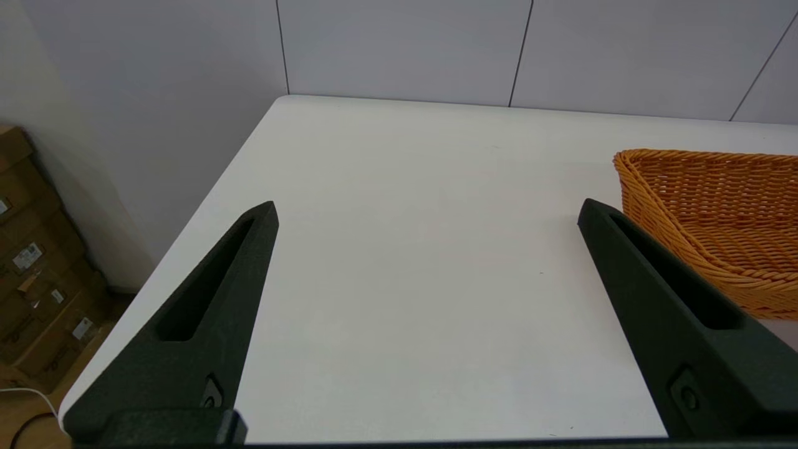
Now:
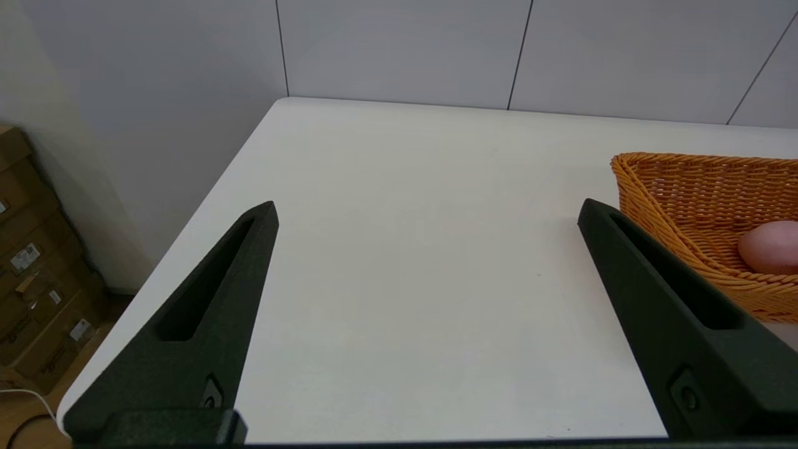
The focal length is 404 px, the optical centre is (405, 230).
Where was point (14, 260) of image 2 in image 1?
[16, 260]
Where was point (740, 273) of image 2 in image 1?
[745, 271]
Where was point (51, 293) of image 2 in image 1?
[53, 292]
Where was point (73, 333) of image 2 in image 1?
[76, 332]
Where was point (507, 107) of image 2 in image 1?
[509, 104]
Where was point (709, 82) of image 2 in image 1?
[712, 78]
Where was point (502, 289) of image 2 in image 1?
[504, 287]
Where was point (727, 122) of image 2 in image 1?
[730, 119]
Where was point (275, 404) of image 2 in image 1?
[277, 403]
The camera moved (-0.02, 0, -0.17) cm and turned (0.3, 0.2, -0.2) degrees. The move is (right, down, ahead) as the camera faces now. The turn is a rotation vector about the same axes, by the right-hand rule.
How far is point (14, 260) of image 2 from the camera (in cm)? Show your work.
In image 1: (16, 260)
Lens distortion: small
Corrected for the turn = (16, 260) rotated by (-0.3, -0.2, 0.2) degrees = (13, 261)
Shift in x = 13 - 14 = -1 px, too small to triangulate
Depth by eye ~ 83.4 cm
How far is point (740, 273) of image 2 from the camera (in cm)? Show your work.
In image 1: (745, 271)
Lens distortion: small
Corrected for the turn = (745, 271) rotated by (-0.3, -0.2, 0.2) degrees = (743, 274)
Shift in x = 743 - 740 = 3 px, too small to triangulate
Depth by eye ~ 30.3 cm
